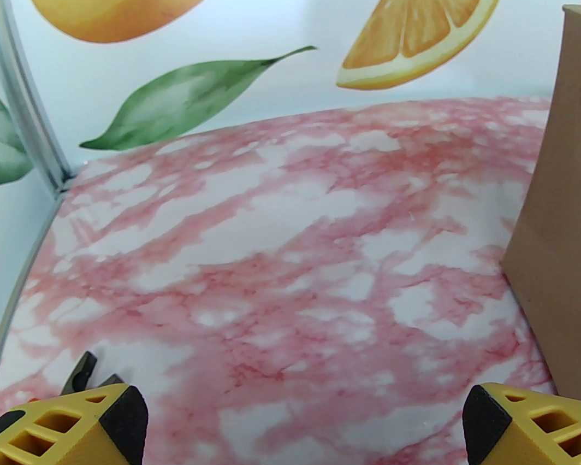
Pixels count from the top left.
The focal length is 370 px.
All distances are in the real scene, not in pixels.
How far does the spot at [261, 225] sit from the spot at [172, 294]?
8.3 centimetres
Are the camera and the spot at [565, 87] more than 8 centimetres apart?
Yes
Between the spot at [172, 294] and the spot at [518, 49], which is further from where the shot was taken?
The spot at [518, 49]
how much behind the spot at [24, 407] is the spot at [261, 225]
20.7 centimetres
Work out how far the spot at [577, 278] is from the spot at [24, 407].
20.9 centimetres
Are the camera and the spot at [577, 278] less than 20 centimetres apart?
Yes
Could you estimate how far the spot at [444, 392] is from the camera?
16.2 centimetres
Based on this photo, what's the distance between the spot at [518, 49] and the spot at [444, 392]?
44.2 centimetres
